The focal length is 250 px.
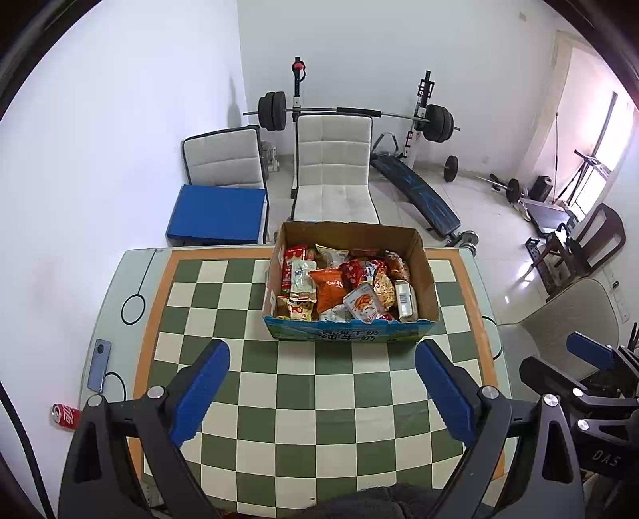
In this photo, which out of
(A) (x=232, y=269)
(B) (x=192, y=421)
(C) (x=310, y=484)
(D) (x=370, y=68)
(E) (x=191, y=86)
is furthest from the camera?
(D) (x=370, y=68)

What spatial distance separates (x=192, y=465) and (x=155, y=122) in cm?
118.8

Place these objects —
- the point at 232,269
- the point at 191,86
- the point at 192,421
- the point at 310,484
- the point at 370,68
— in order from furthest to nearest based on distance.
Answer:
the point at 370,68
the point at 191,86
the point at 232,269
the point at 310,484
the point at 192,421

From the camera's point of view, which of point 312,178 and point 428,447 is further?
point 312,178

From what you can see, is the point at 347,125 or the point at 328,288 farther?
the point at 347,125

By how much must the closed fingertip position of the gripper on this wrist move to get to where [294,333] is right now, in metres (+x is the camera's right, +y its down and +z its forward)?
(-0.050, 0.082, 0.339)

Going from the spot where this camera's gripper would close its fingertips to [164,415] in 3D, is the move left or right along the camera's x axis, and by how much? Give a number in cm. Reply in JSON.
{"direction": "left", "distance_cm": 5.7}

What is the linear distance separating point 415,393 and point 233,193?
109.1cm

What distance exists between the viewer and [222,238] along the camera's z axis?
0.966 m

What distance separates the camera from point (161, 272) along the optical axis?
0.599m

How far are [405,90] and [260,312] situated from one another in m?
2.270

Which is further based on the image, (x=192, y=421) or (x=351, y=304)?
(x=351, y=304)

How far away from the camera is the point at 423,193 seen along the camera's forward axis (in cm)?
183.9

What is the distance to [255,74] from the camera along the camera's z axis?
1555mm

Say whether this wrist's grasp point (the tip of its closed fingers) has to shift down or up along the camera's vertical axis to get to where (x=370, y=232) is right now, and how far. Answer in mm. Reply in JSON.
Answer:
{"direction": "up", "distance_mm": 133}

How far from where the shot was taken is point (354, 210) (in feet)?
3.956

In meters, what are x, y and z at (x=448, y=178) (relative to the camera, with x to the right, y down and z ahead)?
(1.419, -1.052, 2.292)

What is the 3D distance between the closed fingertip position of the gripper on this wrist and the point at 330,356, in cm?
38.4

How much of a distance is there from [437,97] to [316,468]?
107.23 inches

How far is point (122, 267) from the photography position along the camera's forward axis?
617 millimetres

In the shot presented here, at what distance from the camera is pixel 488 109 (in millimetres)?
1682

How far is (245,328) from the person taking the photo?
51.8 centimetres

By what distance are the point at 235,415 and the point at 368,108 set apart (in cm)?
239.6

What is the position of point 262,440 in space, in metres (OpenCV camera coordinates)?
(-0.110, 0.321, 0.383)

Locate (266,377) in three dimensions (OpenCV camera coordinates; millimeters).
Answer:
(-108, 210, 459)

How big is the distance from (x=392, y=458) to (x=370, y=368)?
0.202 m

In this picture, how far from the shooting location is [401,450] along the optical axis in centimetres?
37.2
